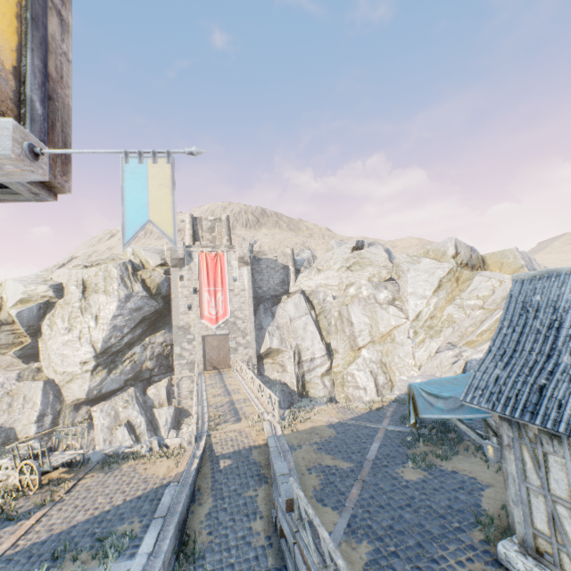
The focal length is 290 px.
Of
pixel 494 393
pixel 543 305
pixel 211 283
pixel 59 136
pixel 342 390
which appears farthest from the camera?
pixel 211 283

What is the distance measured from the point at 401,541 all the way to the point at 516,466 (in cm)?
338

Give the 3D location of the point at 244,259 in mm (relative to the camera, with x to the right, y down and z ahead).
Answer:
(-4861, -3152, 34188)

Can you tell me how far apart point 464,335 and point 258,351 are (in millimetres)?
21394

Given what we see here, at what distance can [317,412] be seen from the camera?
1661cm

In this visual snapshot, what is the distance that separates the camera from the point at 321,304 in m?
36.1

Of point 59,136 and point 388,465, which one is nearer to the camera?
point 59,136

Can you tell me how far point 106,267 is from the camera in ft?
105

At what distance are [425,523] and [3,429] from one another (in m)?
33.9

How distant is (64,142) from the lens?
2.26m

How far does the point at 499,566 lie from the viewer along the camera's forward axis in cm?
627

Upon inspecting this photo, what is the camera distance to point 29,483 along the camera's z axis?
11.2m

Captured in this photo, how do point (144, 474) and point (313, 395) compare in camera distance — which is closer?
point (144, 474)

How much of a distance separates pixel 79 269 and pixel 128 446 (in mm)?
27081

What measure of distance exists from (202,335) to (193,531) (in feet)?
79.0

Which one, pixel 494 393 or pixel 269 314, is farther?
pixel 269 314

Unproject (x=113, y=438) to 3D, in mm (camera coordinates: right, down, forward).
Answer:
(-15970, 14227, 26547)

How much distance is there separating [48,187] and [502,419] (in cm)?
854

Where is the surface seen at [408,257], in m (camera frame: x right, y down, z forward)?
(14.19, -3.25, 33.03)

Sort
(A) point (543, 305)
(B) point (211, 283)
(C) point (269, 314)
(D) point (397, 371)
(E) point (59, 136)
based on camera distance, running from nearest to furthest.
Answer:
(E) point (59, 136) < (A) point (543, 305) < (D) point (397, 371) < (B) point (211, 283) < (C) point (269, 314)

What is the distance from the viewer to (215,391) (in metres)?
22.8

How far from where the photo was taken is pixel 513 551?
20.2 ft

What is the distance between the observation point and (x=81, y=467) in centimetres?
1220
